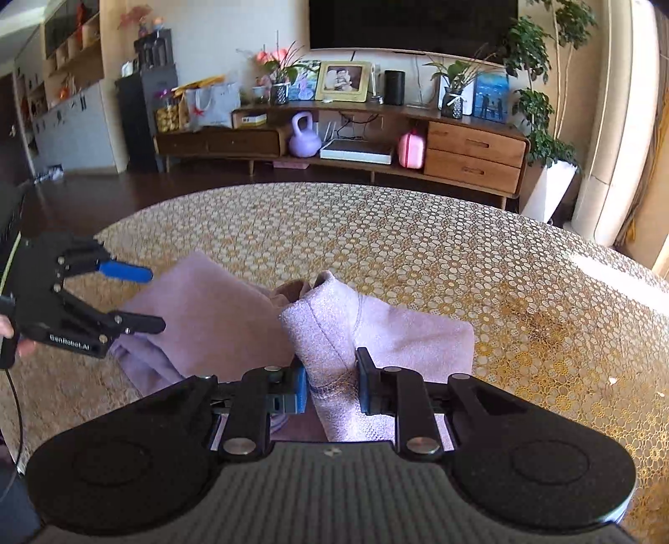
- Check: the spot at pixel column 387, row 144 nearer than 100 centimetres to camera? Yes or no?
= No.
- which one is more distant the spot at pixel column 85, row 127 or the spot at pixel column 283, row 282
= spot at pixel column 85, row 127
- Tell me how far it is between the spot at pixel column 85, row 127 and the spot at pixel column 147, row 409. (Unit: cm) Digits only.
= 339.9
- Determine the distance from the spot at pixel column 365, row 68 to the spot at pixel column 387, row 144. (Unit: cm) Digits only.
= 48.5
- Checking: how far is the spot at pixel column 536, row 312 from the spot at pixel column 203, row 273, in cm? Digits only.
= 39.6
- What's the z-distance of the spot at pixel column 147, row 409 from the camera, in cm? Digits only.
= 6.3
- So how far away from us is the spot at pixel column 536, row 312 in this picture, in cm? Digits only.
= 31.8
